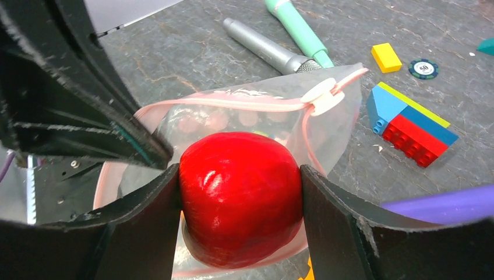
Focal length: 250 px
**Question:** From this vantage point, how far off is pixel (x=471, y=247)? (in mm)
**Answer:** It's 39 millimetres away.

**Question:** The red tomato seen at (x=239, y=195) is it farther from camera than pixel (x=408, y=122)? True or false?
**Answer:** False

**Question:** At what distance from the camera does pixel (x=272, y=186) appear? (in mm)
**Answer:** I'd say 123 millimetres.

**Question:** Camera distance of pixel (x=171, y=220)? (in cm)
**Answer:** Somewhere near 11.4 centimetres.

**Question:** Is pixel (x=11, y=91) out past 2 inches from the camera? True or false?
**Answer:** True

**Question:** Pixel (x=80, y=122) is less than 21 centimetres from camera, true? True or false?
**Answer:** True

